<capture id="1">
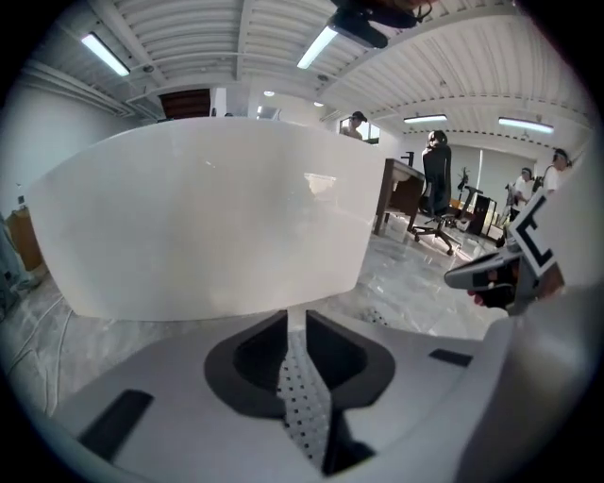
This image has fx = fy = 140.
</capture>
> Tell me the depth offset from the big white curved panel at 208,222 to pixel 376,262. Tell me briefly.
Close to 54.3 cm.
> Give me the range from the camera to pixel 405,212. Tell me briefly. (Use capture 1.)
Depth: 161.9 cm.
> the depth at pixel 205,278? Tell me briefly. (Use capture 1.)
Estimated at 33.5 cm.
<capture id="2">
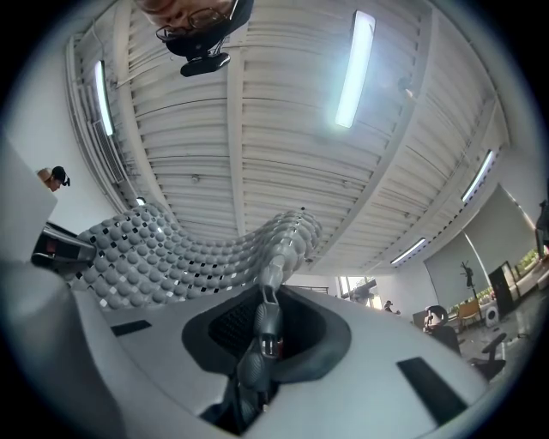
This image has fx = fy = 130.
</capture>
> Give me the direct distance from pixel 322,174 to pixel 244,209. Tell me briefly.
Roughly 138.2 cm in a straight line.
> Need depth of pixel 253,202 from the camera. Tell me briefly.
212.0 cm.
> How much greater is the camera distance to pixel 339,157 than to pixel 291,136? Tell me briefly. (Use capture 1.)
Looks like 6.8 cm.
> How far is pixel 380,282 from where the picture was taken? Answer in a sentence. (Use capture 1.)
The depth is 65.0 cm.
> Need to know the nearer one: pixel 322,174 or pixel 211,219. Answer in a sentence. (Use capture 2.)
Pixel 322,174 is in front.
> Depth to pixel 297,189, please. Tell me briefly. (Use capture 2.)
Roughly 186.1 cm.
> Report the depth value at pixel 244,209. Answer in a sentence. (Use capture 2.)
It's about 221.5 cm away.
